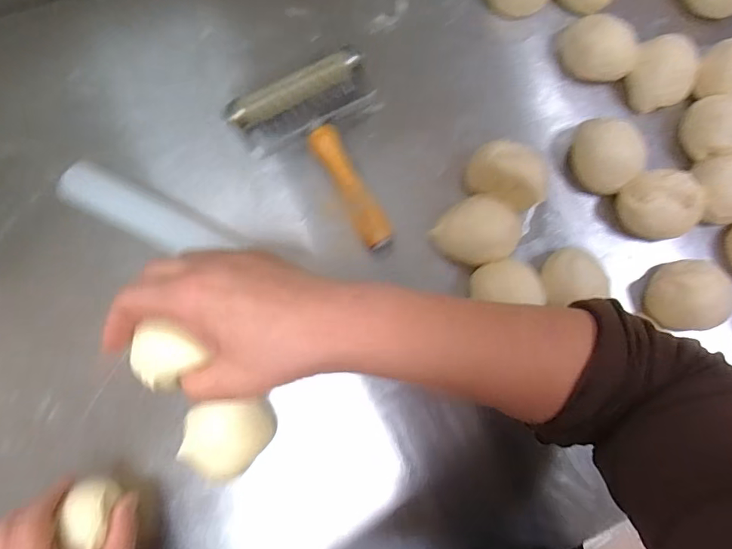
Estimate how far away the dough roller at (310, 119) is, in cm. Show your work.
Edge pixels: (294, 70), (379, 249)
Actual size ≈ 17.8 cm
Size in the image = √((379 − 294)² + (249 − 70)²) = 198 px
Focal length ≈ 460 px
Distance = focal length × actual size / size in the image = 460 × 17.8 / 198 = 41.4 cm
